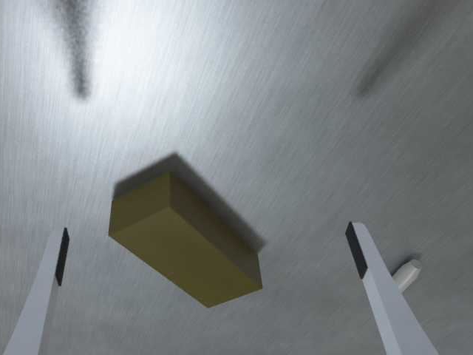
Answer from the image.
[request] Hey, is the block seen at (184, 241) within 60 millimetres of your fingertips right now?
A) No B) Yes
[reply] B) Yes
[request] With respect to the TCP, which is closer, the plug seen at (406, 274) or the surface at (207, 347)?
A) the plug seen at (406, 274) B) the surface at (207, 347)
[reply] A) the plug seen at (406, 274)
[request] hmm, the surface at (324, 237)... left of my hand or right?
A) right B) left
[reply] A) right
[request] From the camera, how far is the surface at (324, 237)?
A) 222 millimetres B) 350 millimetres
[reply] A) 222 millimetres
